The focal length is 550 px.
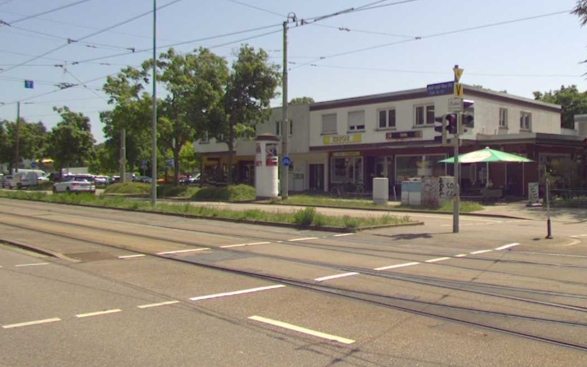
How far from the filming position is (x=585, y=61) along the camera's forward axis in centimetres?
3004

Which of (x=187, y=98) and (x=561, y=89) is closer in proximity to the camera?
(x=187, y=98)

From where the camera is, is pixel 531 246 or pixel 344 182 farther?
pixel 344 182

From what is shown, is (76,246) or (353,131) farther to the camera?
(353,131)

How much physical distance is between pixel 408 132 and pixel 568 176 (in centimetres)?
1046

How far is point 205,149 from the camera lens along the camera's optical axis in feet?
181

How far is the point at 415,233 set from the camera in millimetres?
14647

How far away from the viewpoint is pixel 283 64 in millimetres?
34355

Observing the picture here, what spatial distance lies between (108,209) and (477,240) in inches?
752

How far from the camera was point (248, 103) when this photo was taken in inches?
1586

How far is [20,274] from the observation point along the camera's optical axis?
938cm

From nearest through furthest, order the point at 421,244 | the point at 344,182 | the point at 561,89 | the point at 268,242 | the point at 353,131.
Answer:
1. the point at 421,244
2. the point at 268,242
3. the point at 353,131
4. the point at 344,182
5. the point at 561,89

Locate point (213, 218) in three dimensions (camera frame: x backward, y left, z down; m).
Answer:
(-20.23, 2.74, 1.18)

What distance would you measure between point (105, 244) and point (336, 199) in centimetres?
2479

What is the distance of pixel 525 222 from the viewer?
20.7m

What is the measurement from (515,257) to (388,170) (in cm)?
3047

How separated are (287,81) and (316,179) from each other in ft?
43.4

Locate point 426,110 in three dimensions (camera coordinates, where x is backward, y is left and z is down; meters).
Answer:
(-34.39, -8.42, -4.53)

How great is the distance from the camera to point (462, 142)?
32457 millimetres

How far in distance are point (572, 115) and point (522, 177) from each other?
25846 millimetres

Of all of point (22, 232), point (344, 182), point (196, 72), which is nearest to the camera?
point (22, 232)

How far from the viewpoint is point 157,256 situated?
1155cm

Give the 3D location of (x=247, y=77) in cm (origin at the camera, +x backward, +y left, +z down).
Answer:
(-3868, 306, -708)
